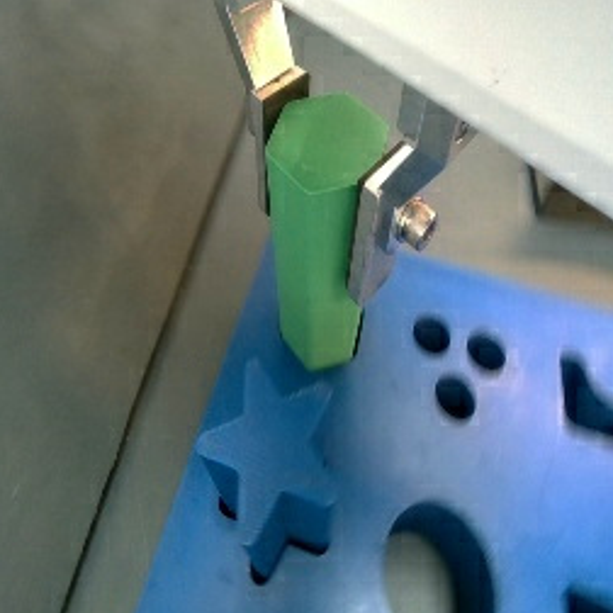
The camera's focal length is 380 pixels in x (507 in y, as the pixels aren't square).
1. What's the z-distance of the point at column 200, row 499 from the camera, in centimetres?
About 15.7 centimetres.
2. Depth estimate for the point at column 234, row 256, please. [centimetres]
I'd say 27.8 centimetres.
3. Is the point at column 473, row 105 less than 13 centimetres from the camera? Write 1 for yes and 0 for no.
1
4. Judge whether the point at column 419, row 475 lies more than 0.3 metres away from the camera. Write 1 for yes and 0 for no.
0
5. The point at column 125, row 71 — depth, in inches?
The depth is 10.0 inches.
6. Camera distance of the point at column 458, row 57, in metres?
The depth is 0.069 metres.
